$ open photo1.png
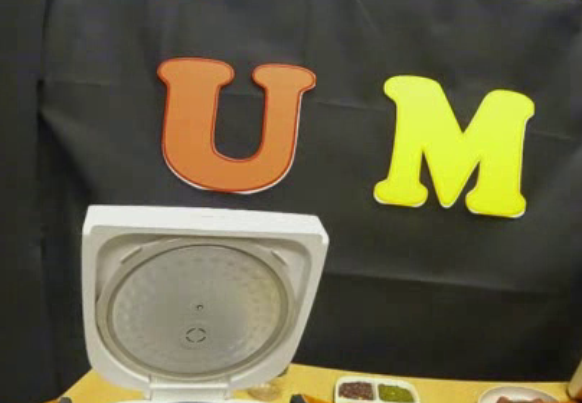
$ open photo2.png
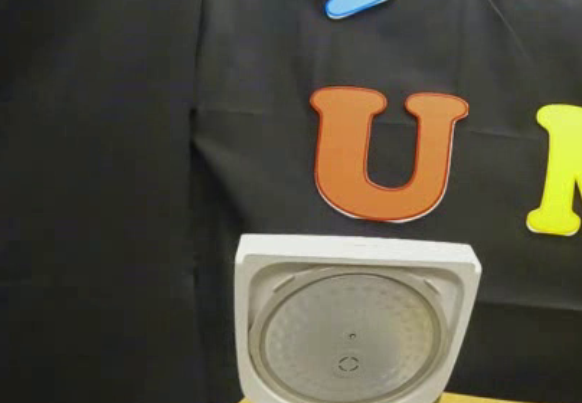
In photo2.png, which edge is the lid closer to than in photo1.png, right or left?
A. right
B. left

A.

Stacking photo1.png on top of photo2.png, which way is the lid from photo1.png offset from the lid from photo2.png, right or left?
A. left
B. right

A.

